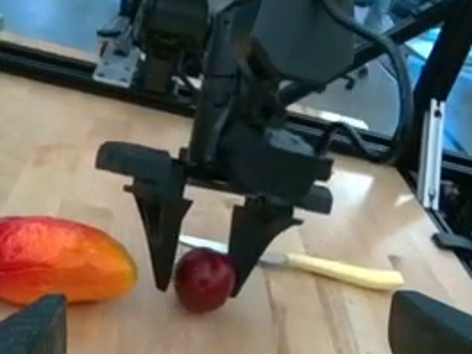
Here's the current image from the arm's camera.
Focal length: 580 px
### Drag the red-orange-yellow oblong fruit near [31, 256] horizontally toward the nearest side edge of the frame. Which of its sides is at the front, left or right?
Left

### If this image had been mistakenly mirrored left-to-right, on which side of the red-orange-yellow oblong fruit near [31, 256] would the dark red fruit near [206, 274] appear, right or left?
Left

